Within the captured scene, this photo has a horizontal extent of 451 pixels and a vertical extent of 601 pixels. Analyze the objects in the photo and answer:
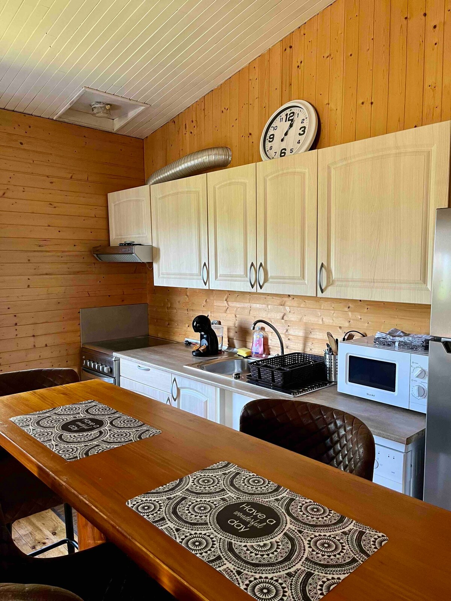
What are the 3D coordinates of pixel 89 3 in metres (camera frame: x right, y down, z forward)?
(-0.68, -1.49, 2.21)

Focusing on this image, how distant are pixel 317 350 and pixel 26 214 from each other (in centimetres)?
232

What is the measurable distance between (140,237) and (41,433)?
2208 mm

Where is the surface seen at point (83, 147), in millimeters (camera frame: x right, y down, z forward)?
(-1143, -1231, 3553)

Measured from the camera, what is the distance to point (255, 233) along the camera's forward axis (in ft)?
8.40

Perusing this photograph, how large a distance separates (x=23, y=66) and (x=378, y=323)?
8.48 ft

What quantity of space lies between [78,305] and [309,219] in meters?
2.19

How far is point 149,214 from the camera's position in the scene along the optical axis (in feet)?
10.9

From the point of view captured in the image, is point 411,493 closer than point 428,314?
Yes

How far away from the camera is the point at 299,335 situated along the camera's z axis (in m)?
2.83

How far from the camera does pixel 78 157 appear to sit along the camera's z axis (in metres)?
3.54

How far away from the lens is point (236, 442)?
52.0 inches

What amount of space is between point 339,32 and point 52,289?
8.62 feet

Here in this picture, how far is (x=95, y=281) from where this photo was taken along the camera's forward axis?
3.72 metres

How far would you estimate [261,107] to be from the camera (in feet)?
9.44

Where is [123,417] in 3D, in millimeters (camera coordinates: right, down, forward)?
(-359, 412, 1551)

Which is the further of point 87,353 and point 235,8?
point 87,353

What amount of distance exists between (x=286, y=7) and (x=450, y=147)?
1.35 m

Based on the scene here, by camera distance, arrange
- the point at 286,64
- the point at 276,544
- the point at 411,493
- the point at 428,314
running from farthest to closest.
the point at 286,64, the point at 428,314, the point at 411,493, the point at 276,544

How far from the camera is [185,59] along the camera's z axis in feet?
9.25

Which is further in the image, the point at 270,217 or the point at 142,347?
the point at 142,347

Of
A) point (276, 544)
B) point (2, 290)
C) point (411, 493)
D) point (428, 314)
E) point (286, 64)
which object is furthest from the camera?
point (2, 290)

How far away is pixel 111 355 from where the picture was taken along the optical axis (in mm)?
3287
